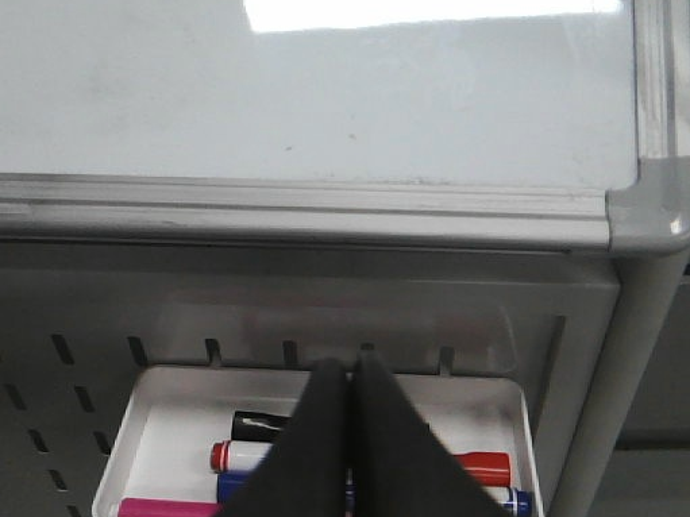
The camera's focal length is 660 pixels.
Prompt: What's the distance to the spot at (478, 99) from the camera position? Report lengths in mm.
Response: 223 millimetres.

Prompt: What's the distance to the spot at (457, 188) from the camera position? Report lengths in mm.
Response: 218 millimetres.

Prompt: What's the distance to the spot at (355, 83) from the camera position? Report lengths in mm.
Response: 226 millimetres.

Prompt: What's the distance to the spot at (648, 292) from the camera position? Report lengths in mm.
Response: 277 millimetres.

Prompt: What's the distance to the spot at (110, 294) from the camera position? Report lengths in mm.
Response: 307 millimetres.

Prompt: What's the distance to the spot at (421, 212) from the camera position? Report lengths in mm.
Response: 217 millimetres.

